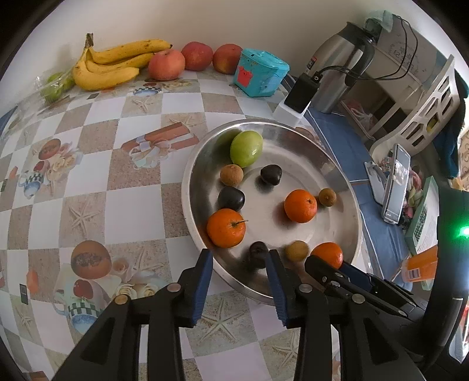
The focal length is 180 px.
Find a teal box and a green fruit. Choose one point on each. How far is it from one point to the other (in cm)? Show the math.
Teal box: at (259, 77), depth ≈ 26.1 cm
Green fruit: at (245, 148), depth ≈ 19.7 cm
Offset in the image plane ≈ 16.8 cm
Depth offset = 26.1 - 19.7 = 6.4 cm
Distance = √(offset in the image plane² + depth offset²) = √(16.8² + 6.4²) = 18.0 cm
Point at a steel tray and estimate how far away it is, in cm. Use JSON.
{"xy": [186, 188], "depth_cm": 15.7}
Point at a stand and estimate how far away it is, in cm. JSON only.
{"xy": [376, 183], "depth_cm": 31.9}
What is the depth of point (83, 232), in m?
0.137
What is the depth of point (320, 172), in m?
0.252
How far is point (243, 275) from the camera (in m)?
0.160
